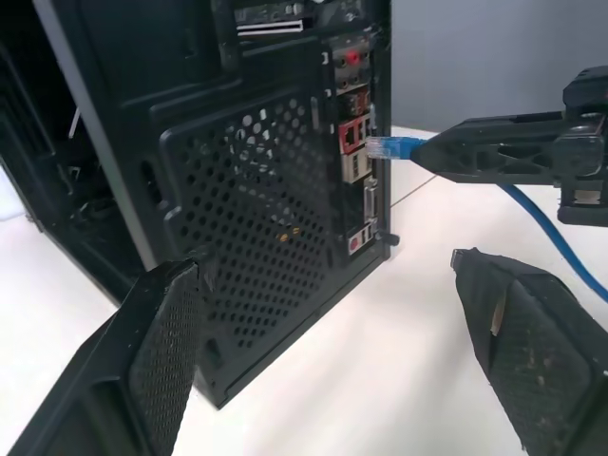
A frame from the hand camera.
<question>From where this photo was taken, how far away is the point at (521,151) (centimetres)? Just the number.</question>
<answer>15.0</answer>
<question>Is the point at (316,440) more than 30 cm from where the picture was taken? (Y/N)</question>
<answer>N</answer>
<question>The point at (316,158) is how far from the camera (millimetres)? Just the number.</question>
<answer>226</answer>
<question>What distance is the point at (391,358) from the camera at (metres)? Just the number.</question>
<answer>0.243</answer>
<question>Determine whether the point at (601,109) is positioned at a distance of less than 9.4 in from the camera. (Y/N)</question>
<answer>Y</answer>
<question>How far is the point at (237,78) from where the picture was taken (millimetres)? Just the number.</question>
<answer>173</answer>
